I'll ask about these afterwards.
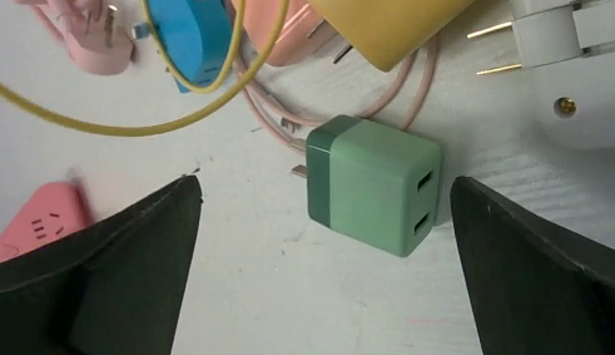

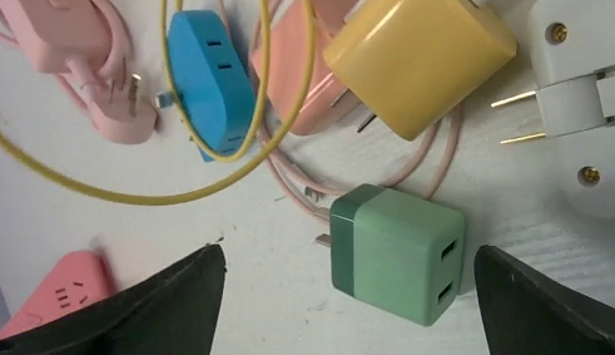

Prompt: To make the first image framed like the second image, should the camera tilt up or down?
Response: up

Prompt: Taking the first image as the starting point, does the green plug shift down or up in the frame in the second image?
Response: down

